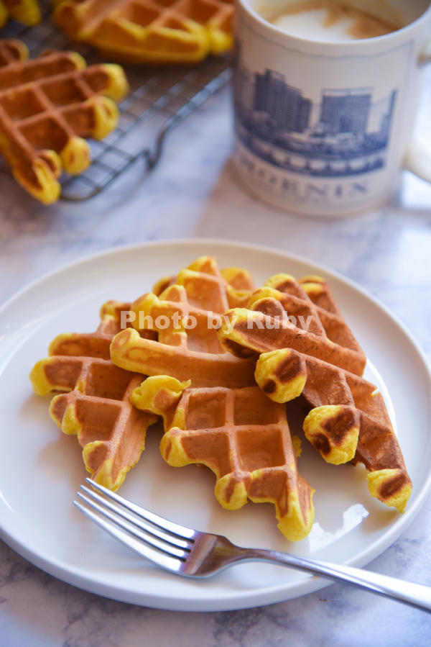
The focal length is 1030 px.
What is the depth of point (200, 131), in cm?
60.5
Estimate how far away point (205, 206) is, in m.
0.558
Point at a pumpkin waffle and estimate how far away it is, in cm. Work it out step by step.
Pixel: (330, 404)
Edge pixels: (239, 316), (410, 489)
Span in pixels = √((410 - 239)² + (489 - 316)²) = 243 px
Actual span ≈ 9.4 cm
Depth = focal length · actual span / span in pixels = 1030 · 9.4 / 243 = 39.8 cm
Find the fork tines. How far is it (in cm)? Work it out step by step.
Pixel: (136, 526)
Edge pixels: (77, 491), (188, 555)
Span in pixels = √((188 - 77)² + (555 - 491)²) = 128 px
Actual span ≈ 4.8 cm
Depth = focal length · actual span / span in pixels = 1030 · 4.8 / 128 = 38.6 cm
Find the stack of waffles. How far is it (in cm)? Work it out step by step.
Pixel: (225, 389)
Edge pixels: (50, 352), (389, 421)
Span in pixels = √((389 - 50)² + (421 - 352)²) = 346 px
Actual span ≈ 13.8 cm
Depth = focal length · actual span / span in pixels = 1030 · 13.8 / 346 = 41.1 cm
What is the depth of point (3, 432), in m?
0.424
